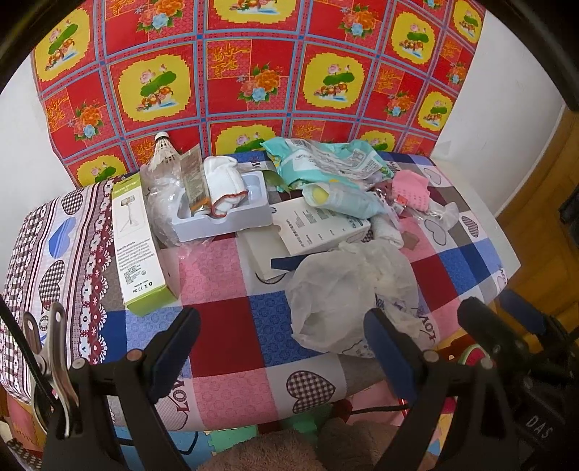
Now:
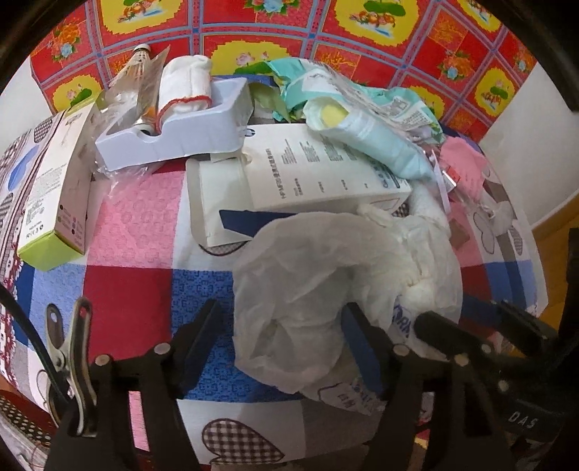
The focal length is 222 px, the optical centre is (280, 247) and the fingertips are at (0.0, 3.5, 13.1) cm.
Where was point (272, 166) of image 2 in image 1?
[292, 230]
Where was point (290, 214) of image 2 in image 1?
[308, 254]
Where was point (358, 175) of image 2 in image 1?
[338, 225]
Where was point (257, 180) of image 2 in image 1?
[287, 239]
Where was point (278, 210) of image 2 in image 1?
[302, 254]
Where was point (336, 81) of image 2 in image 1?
[313, 156]
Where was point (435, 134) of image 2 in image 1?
[385, 175]
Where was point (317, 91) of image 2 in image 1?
[304, 170]
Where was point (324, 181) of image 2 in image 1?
[321, 233]
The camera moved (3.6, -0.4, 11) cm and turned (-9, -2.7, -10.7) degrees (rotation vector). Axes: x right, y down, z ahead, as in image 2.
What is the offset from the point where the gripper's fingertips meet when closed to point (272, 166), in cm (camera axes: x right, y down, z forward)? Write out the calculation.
Match in image 1: (292, 230)
Lens distortion: small
Corrected for the turn = (292, 230) rotated by (9, 2.7, 10.7) degrees = (309, 198)
Parallax in x = 309 - 272 = 37 px
Pixels from centre = 309 - 280 = 29 px
Depth = (focal length * move right - pixels from centre * move ahead) / parallax = (222 * 3.6 - 29 * 11) / 37 = (799.2 - 319) / 37 = 480.2 / 37 = 13.0 cm
Right of the camera ≈ -0.5 cm
Down from the camera ≈ -5.0 cm
From the fingertips = (right, down, depth) - fingertips = (-0.5, -5.0, 13.0) - (0.0, 3.5, 13.1) = (-0.5, -8.5, -0.1) cm
Between the fingers? no
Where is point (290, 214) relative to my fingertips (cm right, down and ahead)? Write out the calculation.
Match in image 1: (308, 254)
Lens distortion: small
Corrected for the turn = (308, 254) rotated by (9, 2.7, 10.7) degrees = (320, 225)
Parallax in x = 320 - 290 = 30 px
Pixels from centre = 320 - 280 = 40 px
Depth = (focal length * move right - pixels from centre * move ahead) / parallax = (222 * 3.6 - 40 * 11) / 30 = (799.2 - 440) / 30 = 359.2 / 30 = 12.0 cm
Right of the camera = (x - centre x) * depth / focal length = (290 - 280) * 12.0 / 222 = 0.5 cm
Down from the camera = (y - centre y) * depth / focal length = (214 - 247) * 12.0 / 222 = -1.8 cm
From the fingertips = (right, down, depth) - fingertips = (0.5, -1.8, 12.0) - (0.0, 3.5, 13.1) = (0.5, -5.3, -1.1) cm
Between the fingers? no
